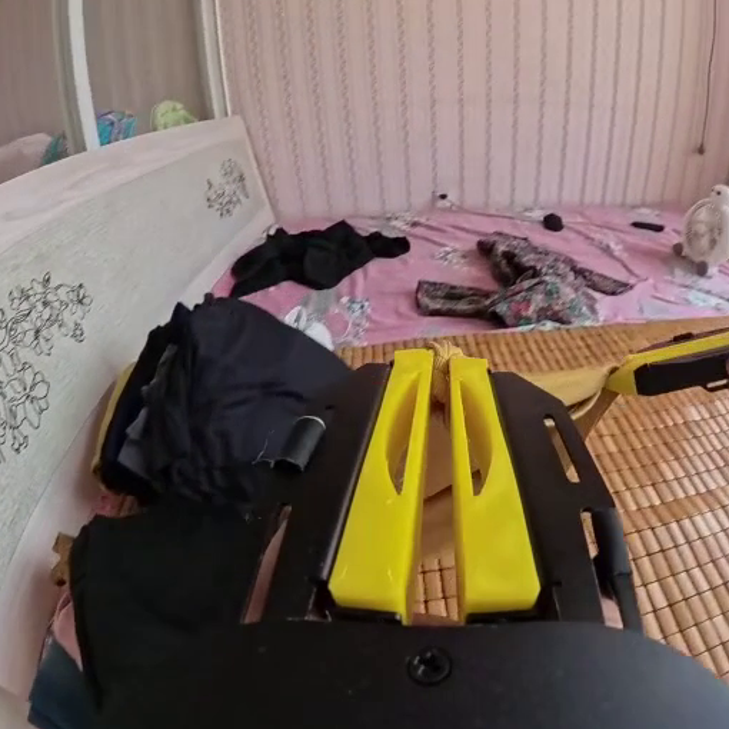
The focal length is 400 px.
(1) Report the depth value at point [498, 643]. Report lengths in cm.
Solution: 4.7
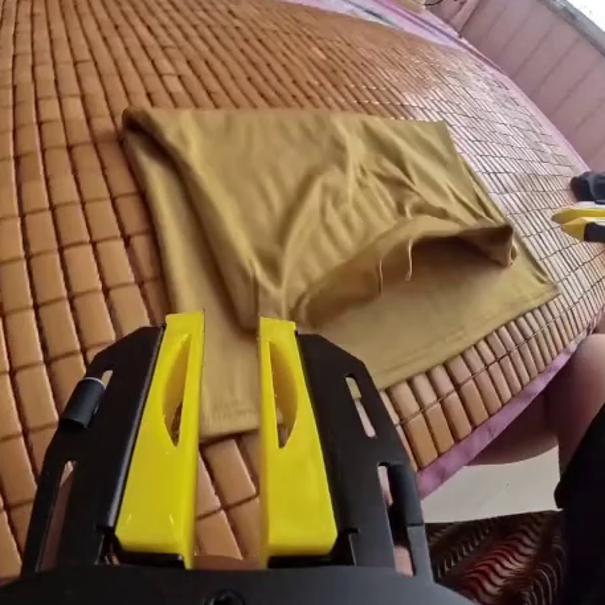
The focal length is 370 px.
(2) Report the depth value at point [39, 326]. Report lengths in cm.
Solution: 19.9
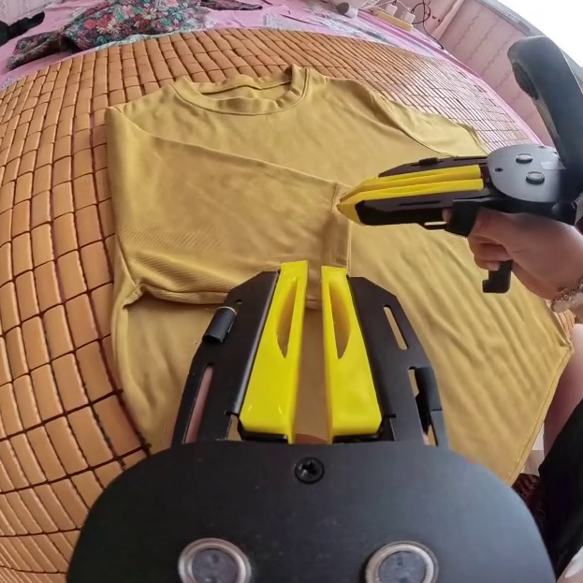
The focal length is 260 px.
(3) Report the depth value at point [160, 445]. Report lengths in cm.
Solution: 15.2
